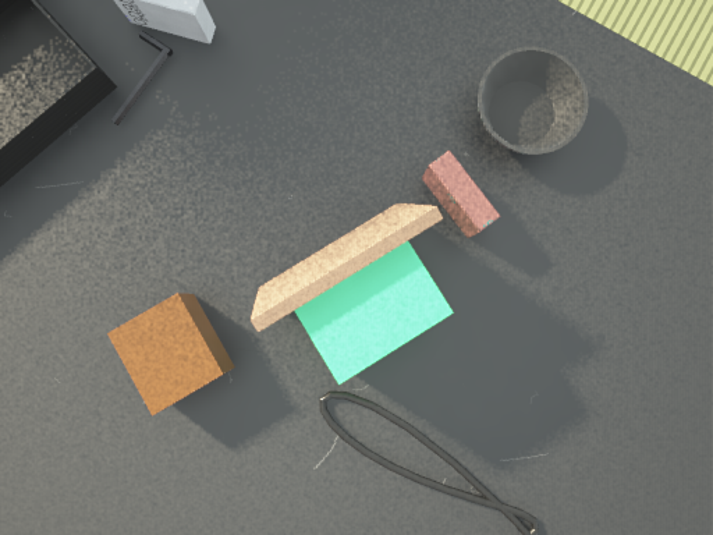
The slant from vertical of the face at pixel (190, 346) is 90°.
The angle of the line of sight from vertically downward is 5°.
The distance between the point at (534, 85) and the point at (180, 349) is 28.8 centimetres.
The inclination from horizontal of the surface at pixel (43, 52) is 0°.
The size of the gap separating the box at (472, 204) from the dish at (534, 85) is 3.0 centimetres.
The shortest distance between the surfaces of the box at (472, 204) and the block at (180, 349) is 17.1 centimetres.
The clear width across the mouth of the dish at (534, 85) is 6.6 centimetres.
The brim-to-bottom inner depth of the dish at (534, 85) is 2.0 centimetres.
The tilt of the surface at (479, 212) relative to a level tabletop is 0°.
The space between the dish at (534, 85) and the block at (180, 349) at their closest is 21.7 centimetres.
